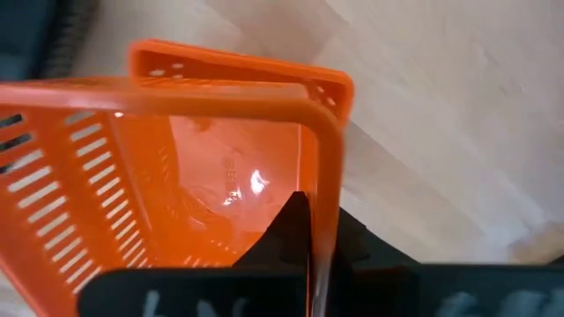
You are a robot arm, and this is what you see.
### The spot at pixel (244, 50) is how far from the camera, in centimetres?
20.0

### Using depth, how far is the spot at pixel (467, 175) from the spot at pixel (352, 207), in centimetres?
9.8

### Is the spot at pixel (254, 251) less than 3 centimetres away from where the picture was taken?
no

